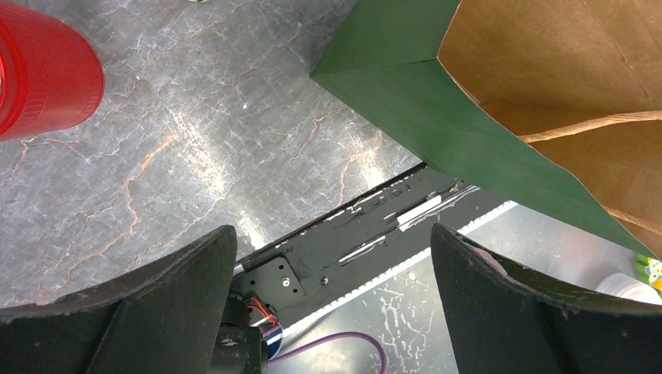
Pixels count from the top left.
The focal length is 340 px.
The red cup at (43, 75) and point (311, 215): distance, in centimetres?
28.4 cm
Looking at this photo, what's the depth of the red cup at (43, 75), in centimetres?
22.6 cm
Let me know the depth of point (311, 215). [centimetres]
42.8 cm
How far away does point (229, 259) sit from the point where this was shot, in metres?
0.138 m
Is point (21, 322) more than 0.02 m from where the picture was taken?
yes
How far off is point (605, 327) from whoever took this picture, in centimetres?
5.2 cm
